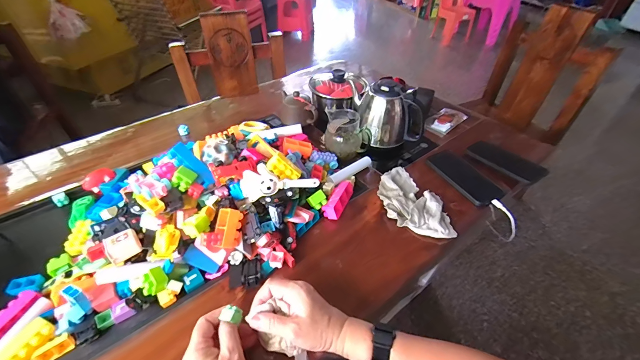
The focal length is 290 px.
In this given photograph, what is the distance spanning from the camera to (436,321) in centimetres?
108.0

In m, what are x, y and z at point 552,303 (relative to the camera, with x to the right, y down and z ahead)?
(0.942, 0.502, 1.173)

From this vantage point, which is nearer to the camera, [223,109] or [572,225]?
[223,109]

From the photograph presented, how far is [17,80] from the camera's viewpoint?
4.625 feet

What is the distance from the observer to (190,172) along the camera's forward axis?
47.8 cm

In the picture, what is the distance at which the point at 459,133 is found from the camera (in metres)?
0.821

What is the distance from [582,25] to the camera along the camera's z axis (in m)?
1.096

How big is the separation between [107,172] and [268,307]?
0.495 meters

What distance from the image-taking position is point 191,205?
0.489 meters

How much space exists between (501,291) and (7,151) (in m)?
1.983

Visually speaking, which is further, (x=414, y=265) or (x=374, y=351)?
(x=414, y=265)

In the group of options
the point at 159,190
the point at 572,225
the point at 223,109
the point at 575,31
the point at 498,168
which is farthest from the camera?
the point at 572,225

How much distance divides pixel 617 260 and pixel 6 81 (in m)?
2.781

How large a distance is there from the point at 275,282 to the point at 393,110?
47.9cm

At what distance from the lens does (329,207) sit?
0.544 meters

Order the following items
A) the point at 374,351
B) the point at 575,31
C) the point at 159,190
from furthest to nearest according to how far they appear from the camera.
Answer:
the point at 575,31, the point at 159,190, the point at 374,351

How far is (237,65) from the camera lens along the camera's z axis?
3.799 feet

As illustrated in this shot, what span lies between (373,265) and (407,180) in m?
0.234

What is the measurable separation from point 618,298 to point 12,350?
1.821 meters

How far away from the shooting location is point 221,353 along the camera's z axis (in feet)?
1.066

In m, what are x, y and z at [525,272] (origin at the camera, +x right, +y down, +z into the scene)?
(0.910, 0.411, 1.283)

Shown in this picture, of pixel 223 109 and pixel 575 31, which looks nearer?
pixel 223 109

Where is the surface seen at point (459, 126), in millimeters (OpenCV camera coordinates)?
(394, -152, 821)
